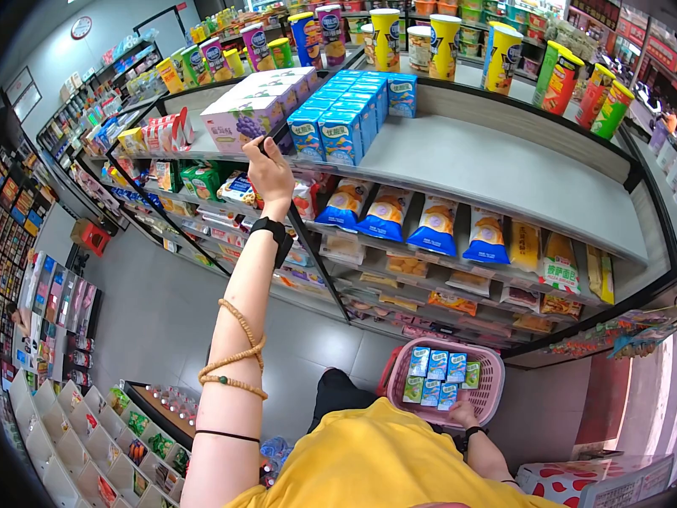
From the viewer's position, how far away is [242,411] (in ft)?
0.816

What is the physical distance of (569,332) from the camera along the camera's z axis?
2.532ft

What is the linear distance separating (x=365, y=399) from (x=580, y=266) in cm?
78.1

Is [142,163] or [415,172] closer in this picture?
[415,172]

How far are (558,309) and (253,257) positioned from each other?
83.7 centimetres

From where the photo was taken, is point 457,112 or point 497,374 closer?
point 457,112

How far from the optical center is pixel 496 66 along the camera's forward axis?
1.322 ft

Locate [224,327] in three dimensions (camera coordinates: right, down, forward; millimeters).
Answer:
(-150, 95, 309)

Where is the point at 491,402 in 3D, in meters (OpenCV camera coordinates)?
(0.548, 0.551, 0.718)

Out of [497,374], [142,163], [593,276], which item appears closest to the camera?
[593,276]

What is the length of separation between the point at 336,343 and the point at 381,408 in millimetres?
1211

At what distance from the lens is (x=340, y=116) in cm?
42.4

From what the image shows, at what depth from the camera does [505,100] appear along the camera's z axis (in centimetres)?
45.5

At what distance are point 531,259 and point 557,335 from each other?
757 millimetres

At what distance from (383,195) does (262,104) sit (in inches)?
13.76

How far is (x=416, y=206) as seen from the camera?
621mm

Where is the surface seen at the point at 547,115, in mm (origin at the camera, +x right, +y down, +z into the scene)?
(540, -365, 440)

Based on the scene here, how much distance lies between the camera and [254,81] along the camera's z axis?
526mm

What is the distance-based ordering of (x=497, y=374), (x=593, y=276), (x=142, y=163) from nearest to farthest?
(x=593, y=276)
(x=497, y=374)
(x=142, y=163)

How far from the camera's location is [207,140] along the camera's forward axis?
66.5 cm

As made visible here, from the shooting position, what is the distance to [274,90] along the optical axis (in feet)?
1.537

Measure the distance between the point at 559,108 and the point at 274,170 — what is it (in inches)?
26.86

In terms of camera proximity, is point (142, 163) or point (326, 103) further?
point (142, 163)
